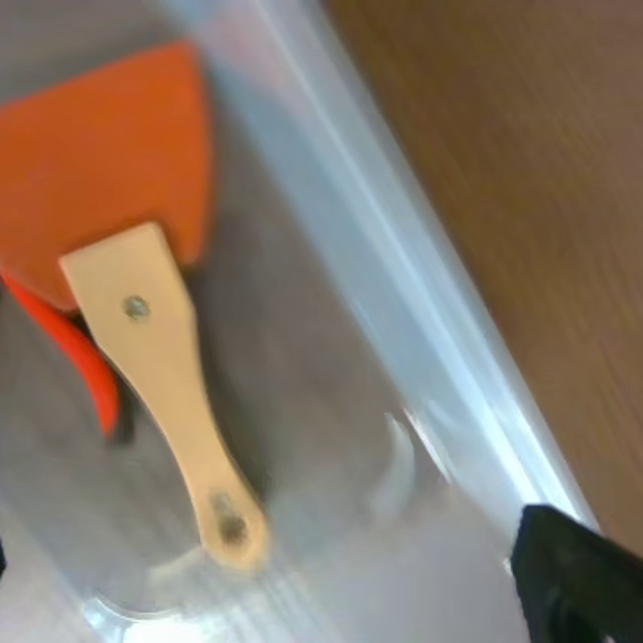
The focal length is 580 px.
Gripper needs to go left or right to reach the orange scraper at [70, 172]?
Left.
Side offset from my fingertips to the wooden handle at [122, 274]?
43 millimeters to the left.
What's the forward offset of the orange scraper from the fingertips along the tool axis?
Approximately 125 millimeters.
